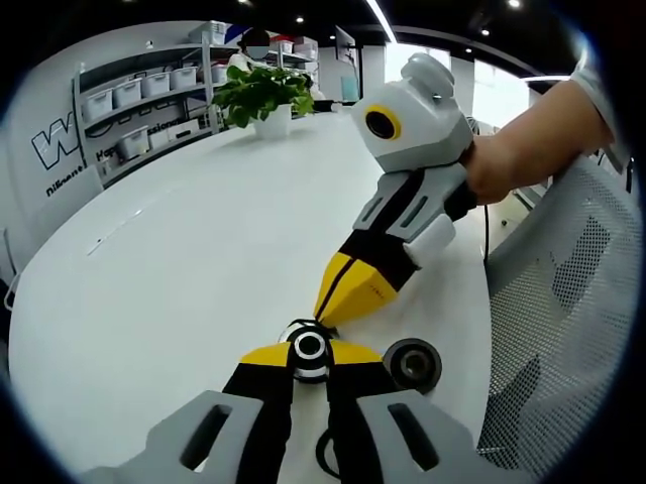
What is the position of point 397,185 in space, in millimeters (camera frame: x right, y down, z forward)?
(60, -46, 151)

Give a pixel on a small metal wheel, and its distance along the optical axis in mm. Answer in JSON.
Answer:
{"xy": [308, 348], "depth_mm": 123}

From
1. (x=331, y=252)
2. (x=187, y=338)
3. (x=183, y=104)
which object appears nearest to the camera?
(x=187, y=338)

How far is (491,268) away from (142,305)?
39.2cm

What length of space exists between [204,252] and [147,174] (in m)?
0.65

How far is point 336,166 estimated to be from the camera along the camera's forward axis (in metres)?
0.41

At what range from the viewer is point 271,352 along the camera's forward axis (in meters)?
0.10

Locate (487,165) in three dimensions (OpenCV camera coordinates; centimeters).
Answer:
(12.4, -5.9, 11.3)

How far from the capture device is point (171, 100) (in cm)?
159.0

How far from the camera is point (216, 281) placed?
18.8 centimetres

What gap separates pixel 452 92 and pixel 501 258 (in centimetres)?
19.4

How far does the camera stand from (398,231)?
11.4 centimetres

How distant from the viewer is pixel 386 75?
12.048 feet

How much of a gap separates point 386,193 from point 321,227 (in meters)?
0.11

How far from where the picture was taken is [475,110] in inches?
124.79

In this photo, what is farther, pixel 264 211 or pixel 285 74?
pixel 285 74

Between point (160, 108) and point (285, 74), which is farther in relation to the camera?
point (160, 108)

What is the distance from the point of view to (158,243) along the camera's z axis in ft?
0.79
